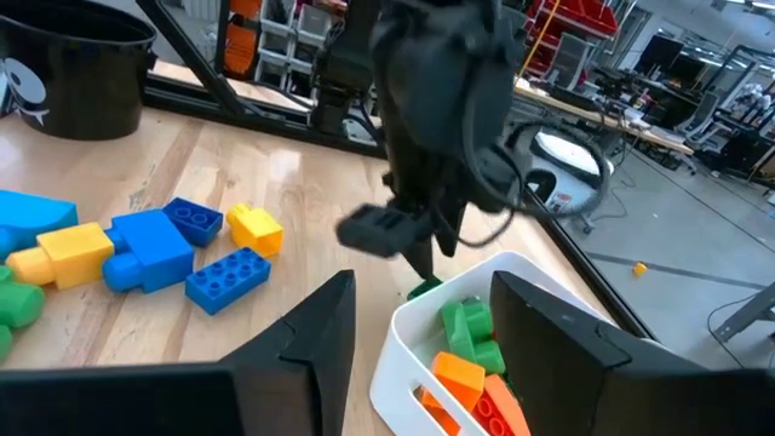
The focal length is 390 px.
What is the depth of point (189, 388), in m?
0.035
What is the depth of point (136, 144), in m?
0.458
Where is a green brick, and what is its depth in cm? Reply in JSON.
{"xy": [22, 297], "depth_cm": 24.9}
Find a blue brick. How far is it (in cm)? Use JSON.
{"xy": [219, 284], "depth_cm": 31.3}
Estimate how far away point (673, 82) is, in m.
4.668
